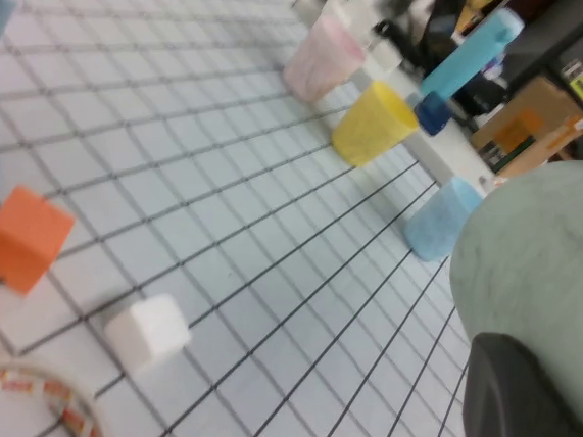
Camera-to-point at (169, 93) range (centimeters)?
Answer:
64 cm
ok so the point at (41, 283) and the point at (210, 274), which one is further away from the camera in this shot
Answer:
the point at (210, 274)
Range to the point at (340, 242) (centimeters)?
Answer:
69 cm
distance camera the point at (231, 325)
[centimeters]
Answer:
47 cm
